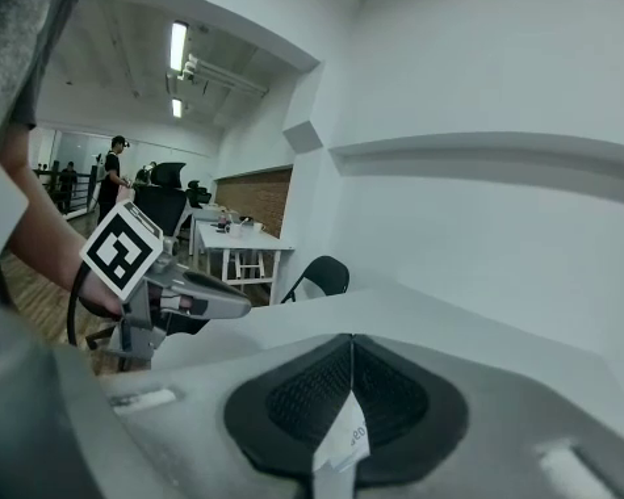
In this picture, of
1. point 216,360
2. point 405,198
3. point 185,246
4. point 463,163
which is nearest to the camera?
point 216,360

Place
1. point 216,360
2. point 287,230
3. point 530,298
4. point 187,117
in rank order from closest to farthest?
1. point 216,360
2. point 530,298
3. point 287,230
4. point 187,117

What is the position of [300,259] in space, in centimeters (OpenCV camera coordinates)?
(-8.3, 6.9, 140.1)

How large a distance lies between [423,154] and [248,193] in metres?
2.760

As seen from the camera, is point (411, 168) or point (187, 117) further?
point (187, 117)

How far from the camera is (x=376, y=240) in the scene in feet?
3.526

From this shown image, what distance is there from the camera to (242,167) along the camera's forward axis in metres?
3.052

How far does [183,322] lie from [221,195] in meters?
5.435

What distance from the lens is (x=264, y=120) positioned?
2462 mm

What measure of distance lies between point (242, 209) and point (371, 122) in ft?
9.204

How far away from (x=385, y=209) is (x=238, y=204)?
3.125m

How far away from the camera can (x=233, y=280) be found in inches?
51.03

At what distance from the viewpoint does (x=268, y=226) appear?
2383mm

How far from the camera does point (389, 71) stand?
0.803m

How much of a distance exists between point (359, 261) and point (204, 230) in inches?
46.09

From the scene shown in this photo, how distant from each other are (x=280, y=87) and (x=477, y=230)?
282.1 cm

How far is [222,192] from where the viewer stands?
15.890 ft

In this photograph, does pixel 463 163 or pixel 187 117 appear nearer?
pixel 463 163

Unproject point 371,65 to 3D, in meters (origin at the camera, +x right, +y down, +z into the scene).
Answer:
(0.315, -1.159, 0.908)

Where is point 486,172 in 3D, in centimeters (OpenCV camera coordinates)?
(70.7, -31.5, 57.9)

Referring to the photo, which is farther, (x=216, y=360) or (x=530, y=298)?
(x=530, y=298)

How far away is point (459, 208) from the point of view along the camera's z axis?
2.271 ft

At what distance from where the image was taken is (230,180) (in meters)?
4.216
